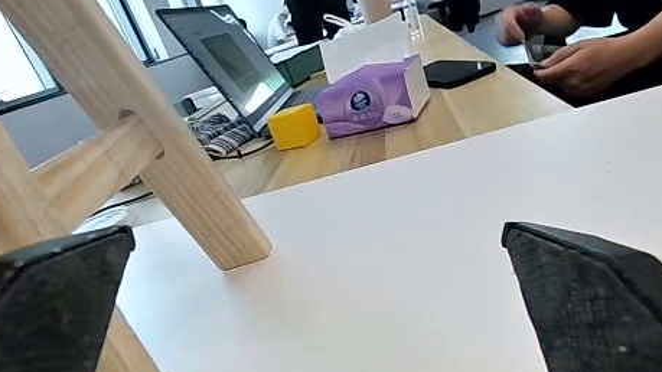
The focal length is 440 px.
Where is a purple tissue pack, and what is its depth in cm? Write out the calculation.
Location: (378, 95)
Endpoints: (365, 66), (378, 128)
Apparent size = √((378 - 365)² + (128 - 66)²) = 63 px
Real size ≈ 8.1 cm
Distance = focal length · real size / apparent size = 440 · 8.1 / 63 = 56.6 cm
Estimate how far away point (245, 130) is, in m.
0.790
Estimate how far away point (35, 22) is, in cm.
20.7
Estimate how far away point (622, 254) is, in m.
0.068
